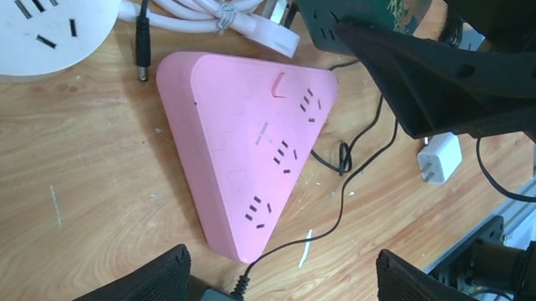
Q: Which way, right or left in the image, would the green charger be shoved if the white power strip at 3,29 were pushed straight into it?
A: right
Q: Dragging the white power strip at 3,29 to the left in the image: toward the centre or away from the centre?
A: away from the centre
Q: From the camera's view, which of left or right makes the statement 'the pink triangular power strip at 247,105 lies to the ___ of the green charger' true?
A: left
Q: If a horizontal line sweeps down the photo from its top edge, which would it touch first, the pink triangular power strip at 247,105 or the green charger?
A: the green charger
